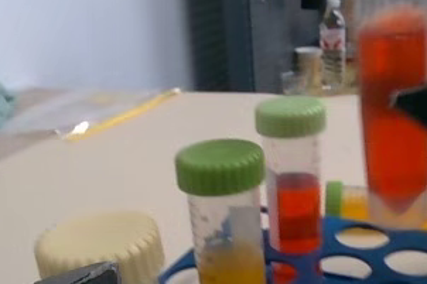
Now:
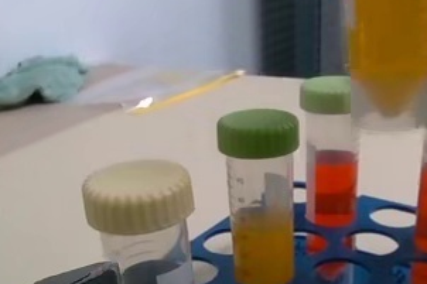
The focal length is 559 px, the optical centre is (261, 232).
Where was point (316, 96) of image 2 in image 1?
[272, 120]
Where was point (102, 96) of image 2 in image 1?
[33, 124]
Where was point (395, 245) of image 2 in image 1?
[367, 268]
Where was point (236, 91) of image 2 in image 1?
[176, 109]
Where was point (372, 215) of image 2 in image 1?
[339, 237]
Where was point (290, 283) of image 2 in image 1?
out of view
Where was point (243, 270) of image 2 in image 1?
out of view
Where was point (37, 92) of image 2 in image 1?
out of view
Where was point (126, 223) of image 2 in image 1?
out of view
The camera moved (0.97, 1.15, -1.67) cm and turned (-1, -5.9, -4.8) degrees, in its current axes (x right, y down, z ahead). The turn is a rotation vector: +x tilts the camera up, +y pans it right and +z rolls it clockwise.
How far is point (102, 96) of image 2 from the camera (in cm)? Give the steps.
Match in image 1: (33, 124)
Lens distortion: small
Without the rotation = (33, 124) rotated by (1, 5.9, 4.8) degrees = (107, 102)
Parallax in y = 102 − 96 = 6 px, too small to triangulate
Depth ≈ 72.5 cm
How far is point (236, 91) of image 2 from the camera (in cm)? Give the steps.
Match in image 1: (176, 109)
Lens distortion: small
Without the rotation = (176, 109) rotated by (1, 5.9, 4.8) degrees = (245, 96)
Parallax in x = 245 − 236 = 9 px, too small to triangulate
Depth ≈ 76.1 cm
